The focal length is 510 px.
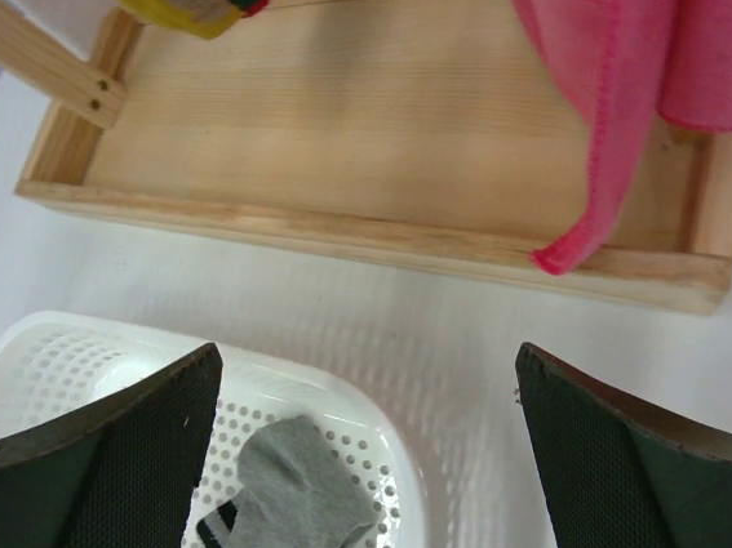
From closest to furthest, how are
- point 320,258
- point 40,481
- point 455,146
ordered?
point 40,481
point 455,146
point 320,258

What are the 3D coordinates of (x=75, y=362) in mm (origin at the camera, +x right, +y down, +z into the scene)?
(-229, 70, 396)

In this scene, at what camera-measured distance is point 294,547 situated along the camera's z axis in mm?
287

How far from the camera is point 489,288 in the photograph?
308 mm

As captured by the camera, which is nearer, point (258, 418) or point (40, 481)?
point (40, 481)

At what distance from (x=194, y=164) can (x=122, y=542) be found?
1.323ft

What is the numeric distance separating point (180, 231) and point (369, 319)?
197mm

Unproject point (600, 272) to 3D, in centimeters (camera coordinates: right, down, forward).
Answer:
(11.0, -0.1, 23.4)

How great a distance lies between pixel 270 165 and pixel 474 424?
0.835 feet

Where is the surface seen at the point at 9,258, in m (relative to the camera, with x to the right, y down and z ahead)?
(-0.384, -0.017, 0.545)

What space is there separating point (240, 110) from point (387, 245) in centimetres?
23.2

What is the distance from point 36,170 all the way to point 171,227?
0.171 metres

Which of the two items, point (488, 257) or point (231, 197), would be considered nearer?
point (488, 257)

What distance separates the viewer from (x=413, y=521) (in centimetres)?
20.4

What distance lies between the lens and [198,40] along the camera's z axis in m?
0.500

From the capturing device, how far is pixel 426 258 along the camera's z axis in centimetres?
28.8

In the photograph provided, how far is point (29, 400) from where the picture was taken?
0.385 meters

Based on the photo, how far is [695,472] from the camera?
0.066 metres

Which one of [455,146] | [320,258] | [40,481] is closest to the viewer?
[40,481]

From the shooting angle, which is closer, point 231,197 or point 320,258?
point 320,258

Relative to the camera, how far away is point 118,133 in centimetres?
51.4

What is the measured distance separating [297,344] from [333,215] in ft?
0.329

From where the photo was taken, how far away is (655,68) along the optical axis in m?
0.145
